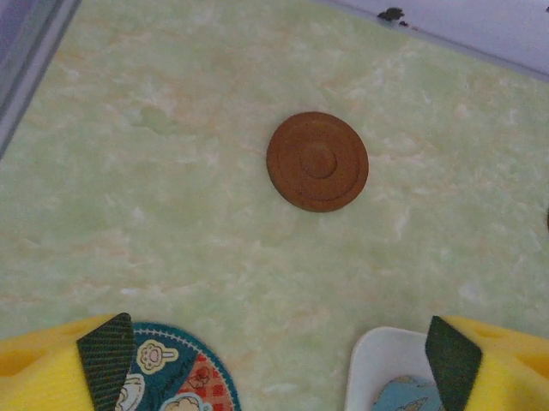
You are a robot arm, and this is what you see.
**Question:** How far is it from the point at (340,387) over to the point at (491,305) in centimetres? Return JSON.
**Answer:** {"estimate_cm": 18.7}

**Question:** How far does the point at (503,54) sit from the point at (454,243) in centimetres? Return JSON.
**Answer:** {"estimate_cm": 29.7}

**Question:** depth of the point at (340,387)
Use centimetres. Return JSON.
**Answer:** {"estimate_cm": 30.8}

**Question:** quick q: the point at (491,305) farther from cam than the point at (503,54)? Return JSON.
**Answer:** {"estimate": false}

